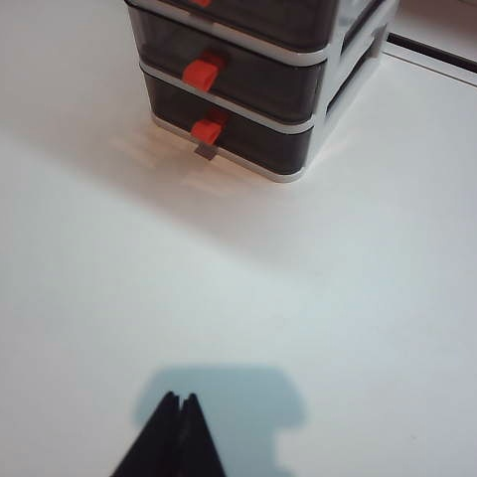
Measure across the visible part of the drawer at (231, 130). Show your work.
Real size ~ 12.3 cm
Edges: (151, 104), (306, 155)
Size in pixels = sqrt((306 - 151)**2 + (155 - 104)**2) = 163 px
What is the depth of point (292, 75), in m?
0.25
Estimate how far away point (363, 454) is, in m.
0.23
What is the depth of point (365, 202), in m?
0.31
